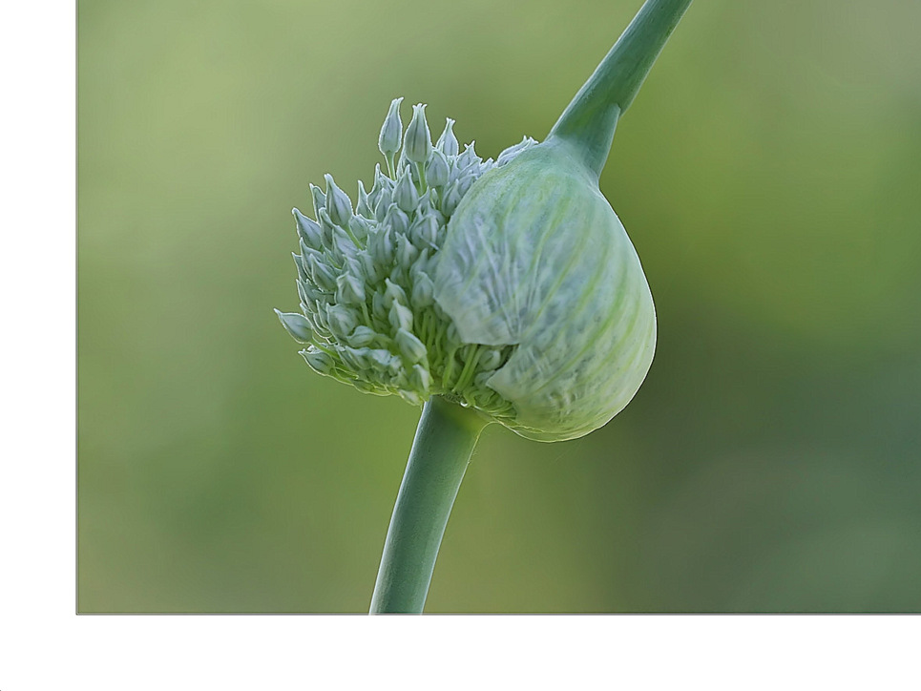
Question: How wide should I open the fingers to get around the unopened flower bud cluster at (x=393, y=273)?
Answer: 44 mm

